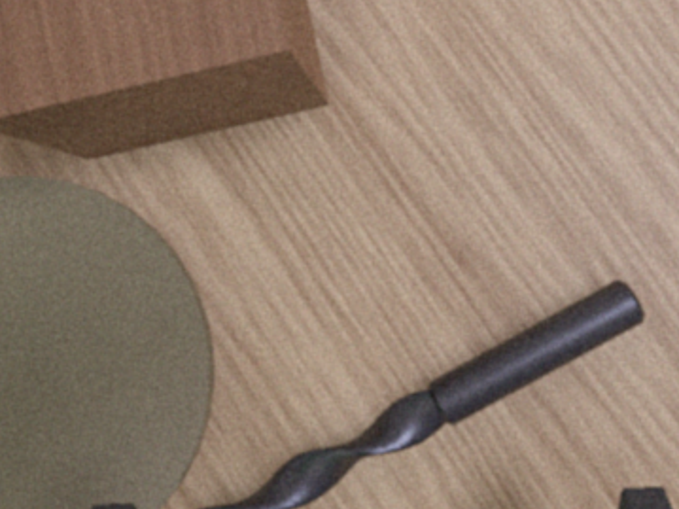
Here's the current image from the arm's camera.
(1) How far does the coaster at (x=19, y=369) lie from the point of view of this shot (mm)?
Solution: 181 millimeters.
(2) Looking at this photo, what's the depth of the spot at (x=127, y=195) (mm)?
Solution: 183 millimeters.
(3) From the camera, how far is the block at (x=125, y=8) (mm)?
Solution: 135 millimeters.
